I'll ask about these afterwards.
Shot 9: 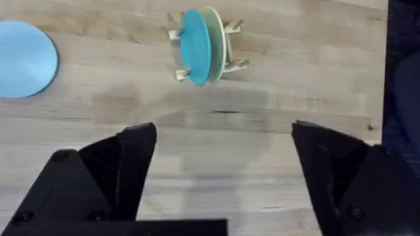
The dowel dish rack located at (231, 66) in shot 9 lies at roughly 0.525m from the camera.
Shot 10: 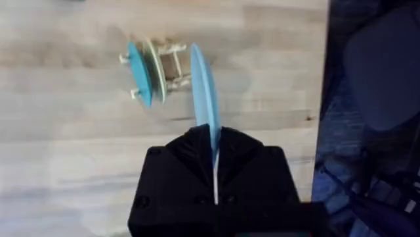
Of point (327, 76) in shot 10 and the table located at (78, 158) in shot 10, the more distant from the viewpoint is point (327, 76) in shot 10.
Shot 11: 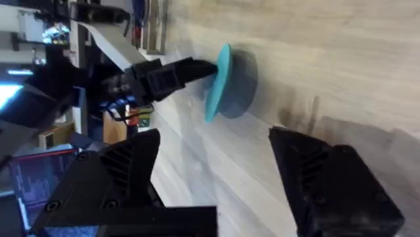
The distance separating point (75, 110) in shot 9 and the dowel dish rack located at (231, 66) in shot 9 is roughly 0.265m.
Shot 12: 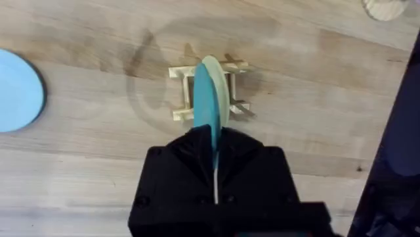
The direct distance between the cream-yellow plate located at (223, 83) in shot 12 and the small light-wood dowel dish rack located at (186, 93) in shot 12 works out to 0.110m.
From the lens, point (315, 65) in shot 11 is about 0.240m away.
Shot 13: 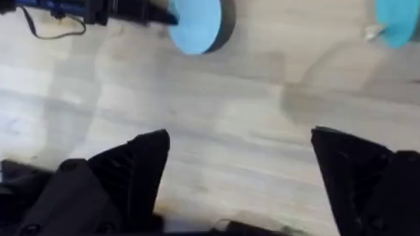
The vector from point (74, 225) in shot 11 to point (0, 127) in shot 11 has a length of 0.307m.
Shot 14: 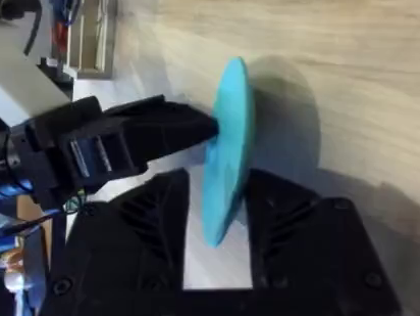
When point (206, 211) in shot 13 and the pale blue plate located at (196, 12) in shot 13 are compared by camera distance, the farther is point (206, 211) in shot 13.
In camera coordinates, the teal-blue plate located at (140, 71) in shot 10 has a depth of 0.375m.
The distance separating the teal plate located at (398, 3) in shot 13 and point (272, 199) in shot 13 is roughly 0.327m.
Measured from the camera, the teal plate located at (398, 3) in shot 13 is 0.322m away.
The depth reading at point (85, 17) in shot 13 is 0.418m.
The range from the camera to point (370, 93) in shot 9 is 0.605m.
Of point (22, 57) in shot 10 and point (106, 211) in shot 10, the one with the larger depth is point (106, 211) in shot 10.
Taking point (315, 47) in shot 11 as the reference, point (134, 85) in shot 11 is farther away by 0.121m.
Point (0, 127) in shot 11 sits 0.313m from the camera.
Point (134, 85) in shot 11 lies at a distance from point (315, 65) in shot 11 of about 0.251m.
